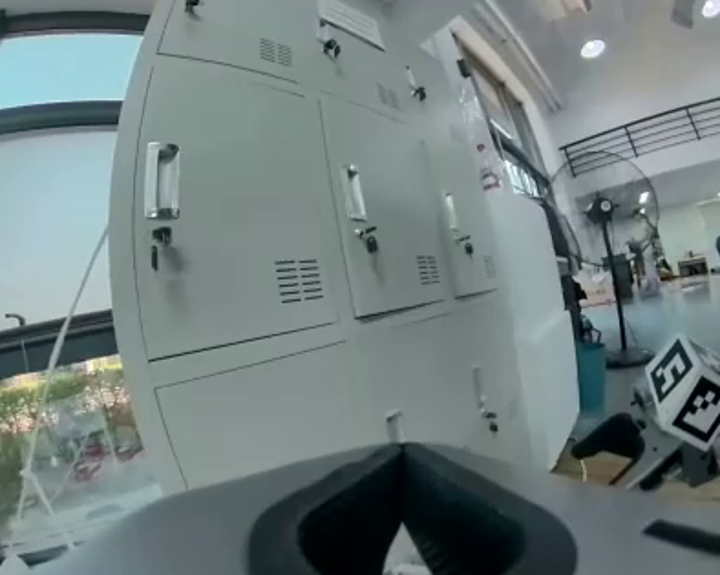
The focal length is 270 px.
From the camera, the point at 196,165 is more distant than the point at 232,428 by 0.063 m.
From where the picture was taken, the point at 455,307 is about 0.655 m away.
Depth-wise, of the point at 501,307 and the point at 454,349, the nearer is the point at 454,349.
In camera coordinates, the point at 223,199 has a depth of 0.368 m.
